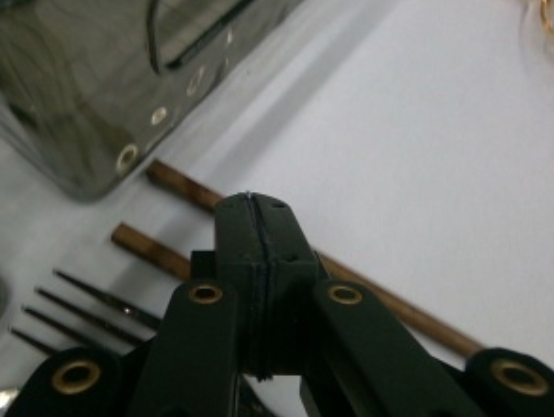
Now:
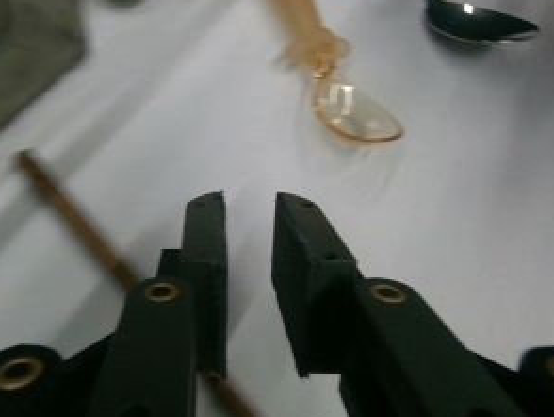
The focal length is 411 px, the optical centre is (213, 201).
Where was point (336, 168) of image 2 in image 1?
out of view
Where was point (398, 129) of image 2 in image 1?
out of view
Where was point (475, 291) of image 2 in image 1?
out of view
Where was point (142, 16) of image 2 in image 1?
out of view
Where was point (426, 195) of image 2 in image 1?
out of view
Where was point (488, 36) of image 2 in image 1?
out of view
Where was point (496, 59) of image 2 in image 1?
out of view
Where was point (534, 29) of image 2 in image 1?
out of view
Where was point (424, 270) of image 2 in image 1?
out of view
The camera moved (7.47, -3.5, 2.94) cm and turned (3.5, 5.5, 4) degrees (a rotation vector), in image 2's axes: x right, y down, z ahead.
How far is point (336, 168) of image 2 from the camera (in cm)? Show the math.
Same point in image 1: out of view, so can't triangulate
Depth by eye ≈ 14.8 cm
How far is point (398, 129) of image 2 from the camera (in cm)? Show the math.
Same point in image 1: out of view, so can't triangulate
Depth by eye ≈ 16.0 cm
